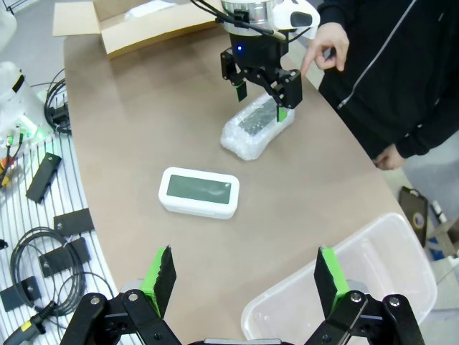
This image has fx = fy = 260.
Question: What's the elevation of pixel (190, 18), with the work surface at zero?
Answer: 4.3 in

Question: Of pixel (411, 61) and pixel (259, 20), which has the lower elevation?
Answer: pixel (411, 61)

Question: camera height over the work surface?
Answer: 18.2 in

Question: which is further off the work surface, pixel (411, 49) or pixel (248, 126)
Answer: pixel (411, 49)

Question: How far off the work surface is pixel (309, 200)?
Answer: 0.0 in

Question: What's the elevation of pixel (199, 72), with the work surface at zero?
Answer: 0.0 in

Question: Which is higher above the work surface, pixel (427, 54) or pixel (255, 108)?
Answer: pixel (427, 54)

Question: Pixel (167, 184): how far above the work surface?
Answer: 1.8 in

